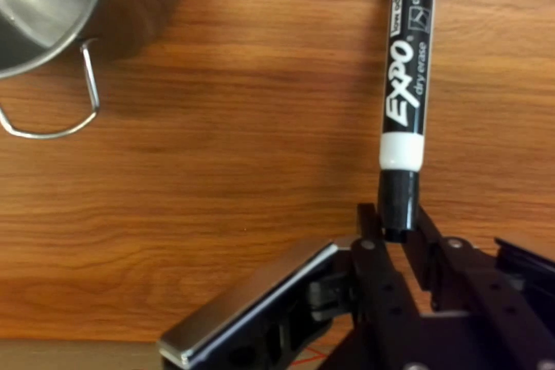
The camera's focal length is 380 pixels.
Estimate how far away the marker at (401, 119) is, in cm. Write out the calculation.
Real size: about 1.7 cm
Endpoints: (383, 118), (425, 121)
Apparent size = sqrt((425 - 383)^2 + (121 - 118)^2) = 42 px
Depth = focal length * real size / apparent size = 380 * 1.7 / 42 = 15.4 cm
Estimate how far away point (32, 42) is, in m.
0.167
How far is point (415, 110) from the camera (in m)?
0.151
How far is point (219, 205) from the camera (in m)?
0.200
